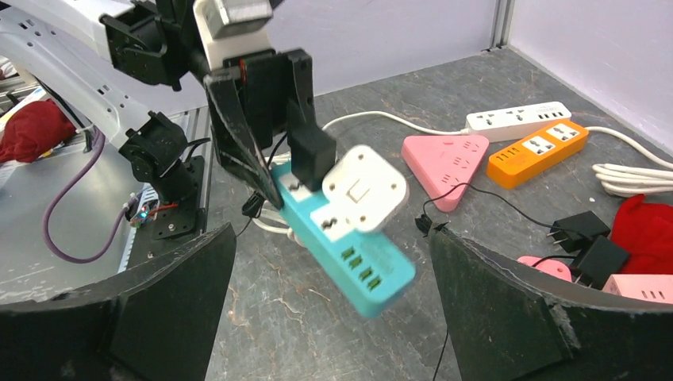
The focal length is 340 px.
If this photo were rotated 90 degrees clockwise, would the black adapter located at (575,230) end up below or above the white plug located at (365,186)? Below.
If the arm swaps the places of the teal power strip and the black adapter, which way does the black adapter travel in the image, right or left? Left.
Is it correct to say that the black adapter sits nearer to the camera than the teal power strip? No.
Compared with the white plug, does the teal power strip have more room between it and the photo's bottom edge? No.
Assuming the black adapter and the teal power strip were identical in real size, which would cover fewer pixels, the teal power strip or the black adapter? The black adapter.
